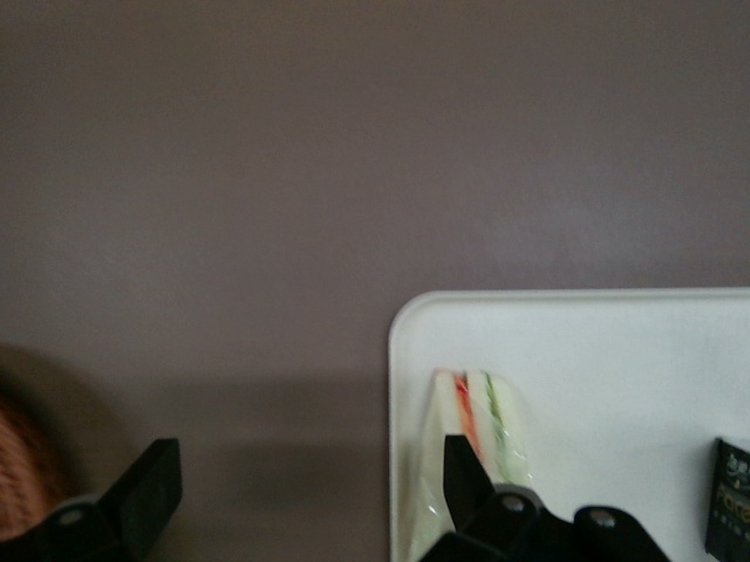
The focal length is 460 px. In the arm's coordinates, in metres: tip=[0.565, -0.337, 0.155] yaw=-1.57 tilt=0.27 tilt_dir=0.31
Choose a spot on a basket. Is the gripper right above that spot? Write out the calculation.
Basket: at (21, 470)
Where the gripper would land: (378, 383)
Gap right in the picture ~ -0.206 m
Gap up in the picture ~ -0.043 m
Picture right, in the arm's axes = (cos(yaw), sin(yaw)) = (cos(-1.57), sin(-1.57)) = (0.001, -1.000)
Picture up, in the arm's axes = (-sin(yaw), cos(yaw)) = (1.000, 0.001)
Move = gap right * picture right + gap up * picture up = -0.206 * (0.001, -1.000) + (-0.043) * (1.000, 0.001) = (-0.043, 0.206) m
New position = tip + move = (0.565, -0.337) + (-0.043, 0.206) = (0.522, -0.131) m
Length of the move = sqrt((-0.043)**2 + 0.206**2) = 0.210 m
Lined up (within 0.02 m)? 0.210 >= 0.02, so no
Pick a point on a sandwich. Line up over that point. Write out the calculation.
Sandwich: at (475, 410)
Where the gripper would land: (378, 383)
Gap right in the picture ~ 0.064 m
Gap up in the picture ~ -0.017 m
Picture right, in the arm's axes = (cos(yaw), sin(yaw)) = (cos(-1.57), sin(-1.57)) = (0.001, -1.000)
Picture up, in the arm's axes = (-sin(yaw), cos(yaw)) = (1.000, 0.001)
Move = gap right * picture right + gap up * picture up = 0.064 * (0.001, -1.000) + (-0.017) * (1.000, 0.001) = (-0.017, -0.064) m
New position = tip + move = (0.565, -0.337) + (-0.017, -0.064) = (0.548, -0.401) m
Length of the move = sqrt((-0.017)**2 + (-0.064)**2) = 0.066 m
Lined up before the move (within 0.02 m)? 0.066 >= 0.02, so no
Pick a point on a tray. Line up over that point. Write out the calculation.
Tray: at (609, 340)
Where the gripper would land: (378, 383)
Gap right in the picture ~ 0.155 m
Gap up in the picture ~ 0.028 m
Picture right, in the arm's axes = (cos(yaw), sin(yaw)) = (cos(-1.57), sin(-1.57)) = (0.001, -1.000)
Picture up, in the arm's axes = (-sin(yaw), cos(yaw)) = (1.000, 0.001)
Move = gap right * picture right + gap up * picture up = 0.155 * (0.001, -1.000) + 0.028 * (1.000, 0.001) = (0.028, -0.155) m
New position = tip + move = (0.565, -0.337) + (0.028, -0.155) = (0.593, -0.492) m
Length of the move = sqrt(0.028**2 + (-0.155)**2) = 0.158 m
Lined up before the move (within 0.02 m)? 0.158 >= 0.02, so no
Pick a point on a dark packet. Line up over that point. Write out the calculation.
Dark packet: at (729, 498)
Where the gripper would land: (378, 383)
Gap right in the picture ~ 0.212 m
Gap up in the picture ~ -0.066 m
Picture right, in the arm's axes = (cos(yaw), sin(yaw)) = (cos(-1.57), sin(-1.57)) = (0.001, -1.000)
Picture up, in the arm's axes = (-sin(yaw), cos(yaw)) = (1.000, 0.001)
Move = gap right * picture right + gap up * picture up = 0.212 * (0.001, -1.000) + (-0.066) * (1.000, 0.001) = (-0.066, -0.212) m
New position = tip + move = (0.565, -0.337) + (-0.066, -0.212) = (0.499, -0.549) m
Length of the move = sqrt((-0.066)**2 + (-0.212)**2) = 0.222 m
Lined up before the move (within 0.02 m)? 0.222 >= 0.02, so no
